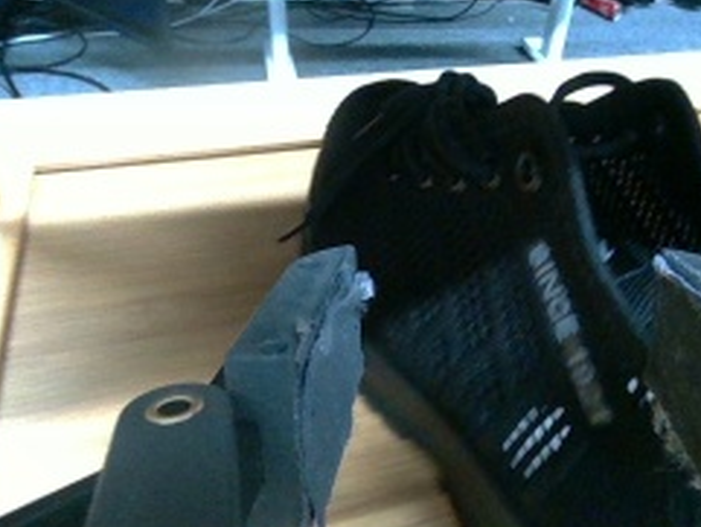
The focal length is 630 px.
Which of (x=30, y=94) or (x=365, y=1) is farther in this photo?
(x=365, y=1)

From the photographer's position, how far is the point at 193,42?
1731 mm

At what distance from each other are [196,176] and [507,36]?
171.6 cm

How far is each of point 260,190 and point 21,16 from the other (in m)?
1.788

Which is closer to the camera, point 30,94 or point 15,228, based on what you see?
point 15,228

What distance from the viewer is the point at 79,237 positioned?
0.872 feet

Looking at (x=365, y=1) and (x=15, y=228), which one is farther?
(x=365, y=1)

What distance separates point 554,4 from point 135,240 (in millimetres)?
1557

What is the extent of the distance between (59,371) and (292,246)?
9.4 cm

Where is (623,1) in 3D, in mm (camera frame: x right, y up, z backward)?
(918, 885, -2001)

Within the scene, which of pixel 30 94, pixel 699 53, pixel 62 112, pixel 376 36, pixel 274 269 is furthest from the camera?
pixel 376 36

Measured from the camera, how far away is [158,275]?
0.253m

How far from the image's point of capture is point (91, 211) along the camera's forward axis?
277mm

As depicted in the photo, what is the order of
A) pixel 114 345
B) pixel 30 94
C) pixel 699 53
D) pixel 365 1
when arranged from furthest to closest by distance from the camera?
pixel 365 1 > pixel 30 94 > pixel 699 53 > pixel 114 345

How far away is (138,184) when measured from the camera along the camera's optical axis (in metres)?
0.290

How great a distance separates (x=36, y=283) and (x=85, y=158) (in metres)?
0.075

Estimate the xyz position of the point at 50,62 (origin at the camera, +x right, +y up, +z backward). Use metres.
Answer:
(-0.713, 0.486, -1.631)

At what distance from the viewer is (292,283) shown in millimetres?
93

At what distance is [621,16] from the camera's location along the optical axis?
6.240 feet

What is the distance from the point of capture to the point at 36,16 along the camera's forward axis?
1774 millimetres

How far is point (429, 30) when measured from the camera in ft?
5.882

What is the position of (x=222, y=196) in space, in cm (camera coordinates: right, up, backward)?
(-5.5, 2.9, -28.7)

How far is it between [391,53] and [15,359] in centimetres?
159.5
